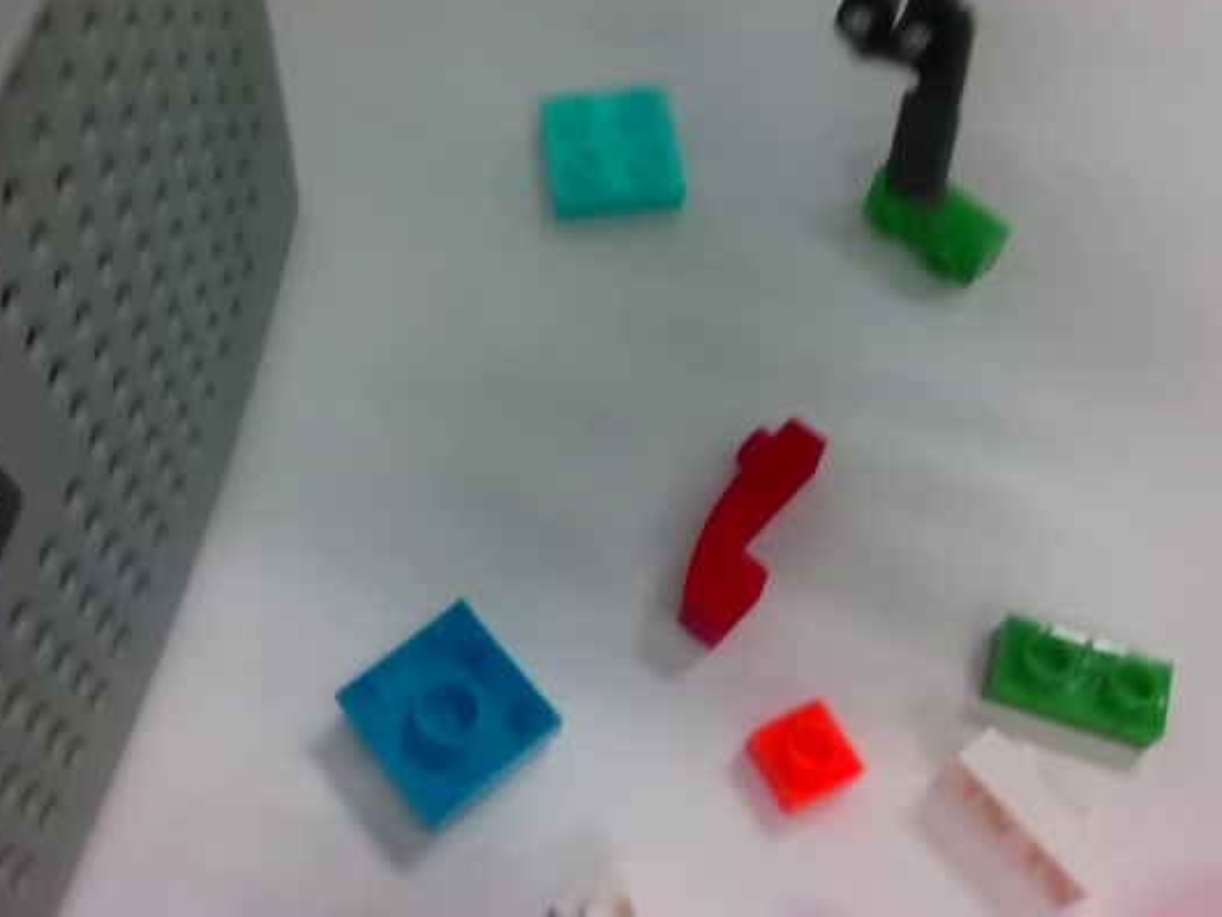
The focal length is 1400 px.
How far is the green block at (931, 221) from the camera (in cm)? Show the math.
Physical size ≈ 1.9 cm
Edge pixels: (910, 253), (956, 187)
Size in pixels = √((956 - 910)² + (253 - 187)²) = 80 px
Depth = focal length · physical size / size in pixels = 1400 · 1.9 / 80 = 33.2 cm
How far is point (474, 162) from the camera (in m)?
0.346
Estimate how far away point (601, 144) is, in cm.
33.5
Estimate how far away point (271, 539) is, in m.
0.297
